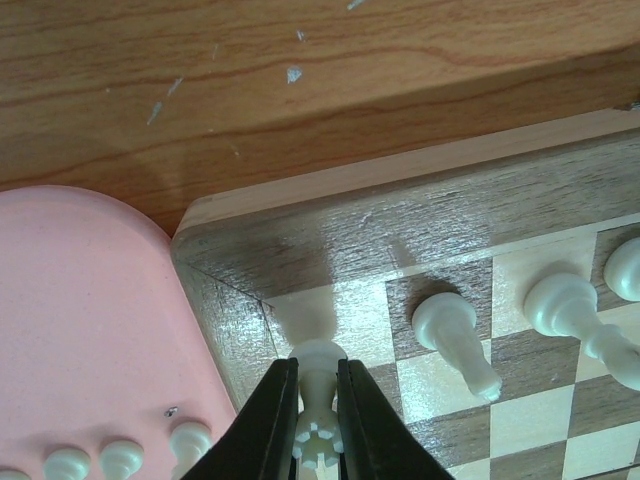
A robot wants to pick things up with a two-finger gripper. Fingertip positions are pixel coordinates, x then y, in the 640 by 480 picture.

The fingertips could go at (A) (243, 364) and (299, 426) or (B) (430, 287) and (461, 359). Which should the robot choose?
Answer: B

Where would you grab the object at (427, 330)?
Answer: [[403, 374], [494, 273]]

